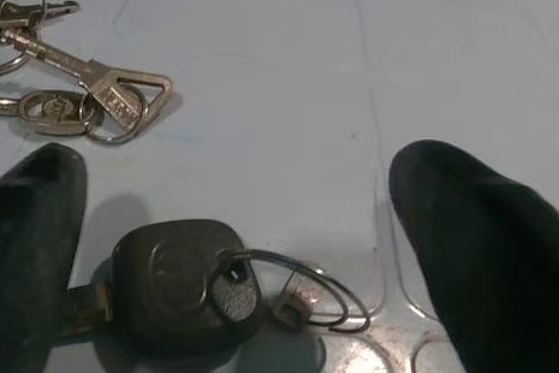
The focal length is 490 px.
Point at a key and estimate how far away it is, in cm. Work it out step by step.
Position in the image: (162, 300)
Endpoints: (147, 226), (171, 361)
Apparent span = √((171 - 147)² + (361 - 226)²) = 137 px
Actual span ≈ 2.9 cm
Depth = focal length × actual span / apparent span = 490 × 2.9 / 137 = 10.4 cm
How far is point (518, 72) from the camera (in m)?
0.234
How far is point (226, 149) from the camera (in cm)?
15.4
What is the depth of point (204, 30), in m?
0.206
